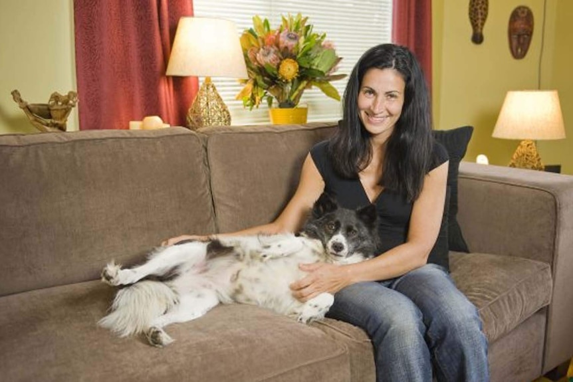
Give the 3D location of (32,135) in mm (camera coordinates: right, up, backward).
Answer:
(-896, 197, -1902)

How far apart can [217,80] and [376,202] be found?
5.60 feet

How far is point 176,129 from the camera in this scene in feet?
7.06

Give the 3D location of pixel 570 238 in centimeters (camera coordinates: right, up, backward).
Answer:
(115, -19, -218)

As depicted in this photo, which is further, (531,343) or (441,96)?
(441,96)

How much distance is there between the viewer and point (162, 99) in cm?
283

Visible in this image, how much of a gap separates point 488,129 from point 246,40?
8.60 feet

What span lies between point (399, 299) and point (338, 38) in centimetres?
268

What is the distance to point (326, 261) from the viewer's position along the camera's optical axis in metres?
1.88

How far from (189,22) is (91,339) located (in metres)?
1.70

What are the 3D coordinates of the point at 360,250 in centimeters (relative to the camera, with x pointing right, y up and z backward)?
(26, -21, -189)

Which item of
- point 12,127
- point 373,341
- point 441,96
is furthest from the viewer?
point 441,96

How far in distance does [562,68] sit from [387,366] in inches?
164

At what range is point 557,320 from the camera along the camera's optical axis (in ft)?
7.30

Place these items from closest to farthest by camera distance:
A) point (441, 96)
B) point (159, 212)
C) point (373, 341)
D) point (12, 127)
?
point (373, 341) → point (159, 212) → point (12, 127) → point (441, 96)

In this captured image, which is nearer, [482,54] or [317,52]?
[317,52]

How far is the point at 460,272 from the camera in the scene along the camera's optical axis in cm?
204

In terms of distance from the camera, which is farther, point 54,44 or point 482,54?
point 482,54

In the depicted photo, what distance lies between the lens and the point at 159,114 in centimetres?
284

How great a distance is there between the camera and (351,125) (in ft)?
6.48

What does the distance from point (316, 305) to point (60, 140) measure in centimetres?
106

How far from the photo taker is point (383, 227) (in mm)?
1938

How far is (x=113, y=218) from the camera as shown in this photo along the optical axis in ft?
6.24
